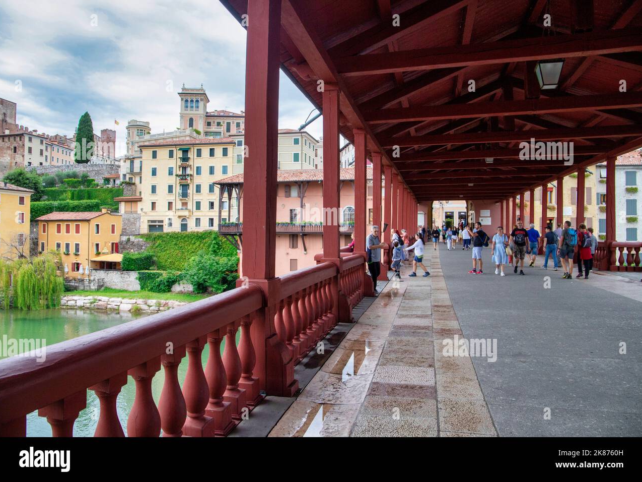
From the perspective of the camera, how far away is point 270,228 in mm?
3242

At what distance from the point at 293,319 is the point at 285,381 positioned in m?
0.77

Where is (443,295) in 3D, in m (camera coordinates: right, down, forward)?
(2.23, 0.99, 7.55)

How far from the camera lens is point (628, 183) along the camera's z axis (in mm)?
37140

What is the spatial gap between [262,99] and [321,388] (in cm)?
225

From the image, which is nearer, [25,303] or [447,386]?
[447,386]

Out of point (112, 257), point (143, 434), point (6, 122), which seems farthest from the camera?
point (112, 257)

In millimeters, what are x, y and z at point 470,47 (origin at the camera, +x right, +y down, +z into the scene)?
(1881, -2428, 5206)

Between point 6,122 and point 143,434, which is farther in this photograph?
point 6,122

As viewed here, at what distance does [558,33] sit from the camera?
749 cm

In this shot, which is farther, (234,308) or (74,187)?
(74,187)

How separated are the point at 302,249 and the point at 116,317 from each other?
54.5 ft

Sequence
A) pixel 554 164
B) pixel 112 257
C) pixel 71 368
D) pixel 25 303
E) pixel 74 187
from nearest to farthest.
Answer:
pixel 71 368 < pixel 554 164 < pixel 25 303 < pixel 112 257 < pixel 74 187

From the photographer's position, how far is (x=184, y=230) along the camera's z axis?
52.7 meters

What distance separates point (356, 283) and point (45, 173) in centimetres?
5314

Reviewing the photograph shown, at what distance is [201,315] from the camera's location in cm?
218

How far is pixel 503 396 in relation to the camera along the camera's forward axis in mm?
2835

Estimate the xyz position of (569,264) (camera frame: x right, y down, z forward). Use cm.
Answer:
(637, 61, 1061)

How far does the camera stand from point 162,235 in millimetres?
46167

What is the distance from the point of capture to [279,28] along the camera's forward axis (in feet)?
10.8

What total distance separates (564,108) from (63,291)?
131ft

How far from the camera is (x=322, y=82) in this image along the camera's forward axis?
220 inches

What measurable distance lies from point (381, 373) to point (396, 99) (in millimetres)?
5727
